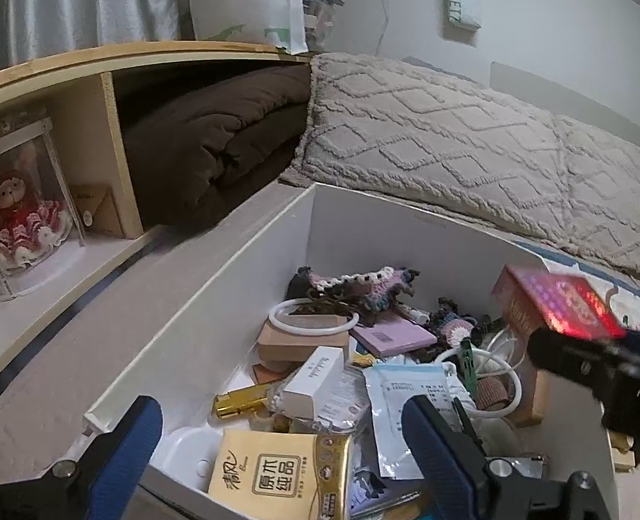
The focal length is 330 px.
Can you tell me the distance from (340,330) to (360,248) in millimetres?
118

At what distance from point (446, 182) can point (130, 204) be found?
58.5cm

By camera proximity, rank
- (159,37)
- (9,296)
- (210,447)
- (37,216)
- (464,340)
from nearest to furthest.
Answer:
(210,447)
(464,340)
(9,296)
(37,216)
(159,37)

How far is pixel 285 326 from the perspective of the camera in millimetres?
270

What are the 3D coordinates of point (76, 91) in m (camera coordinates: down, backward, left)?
(-0.241, -0.308, 0.303)

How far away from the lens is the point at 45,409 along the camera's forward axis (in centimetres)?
20.6

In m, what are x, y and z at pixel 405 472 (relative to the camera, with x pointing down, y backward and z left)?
(0.115, -0.153, -0.052)

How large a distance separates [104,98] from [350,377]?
0.416 metres

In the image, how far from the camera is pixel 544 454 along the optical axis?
158 millimetres

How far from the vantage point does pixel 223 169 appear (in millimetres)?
478

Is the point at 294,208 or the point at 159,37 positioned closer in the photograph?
the point at 294,208

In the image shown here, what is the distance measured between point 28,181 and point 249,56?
477 mm

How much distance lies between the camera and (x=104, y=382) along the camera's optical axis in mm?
248

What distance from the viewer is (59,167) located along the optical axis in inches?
13.31

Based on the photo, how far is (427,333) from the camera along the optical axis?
0.289 m

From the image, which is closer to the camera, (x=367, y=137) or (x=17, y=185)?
(x=17, y=185)

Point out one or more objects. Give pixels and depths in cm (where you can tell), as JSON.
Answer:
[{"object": "white ring", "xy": [315, 317]}, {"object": "yellow tissue pack", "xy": [283, 479], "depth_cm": 13.4}, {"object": "white box", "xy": [202, 339], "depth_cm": 18.2}]

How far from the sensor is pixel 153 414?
3.45 inches
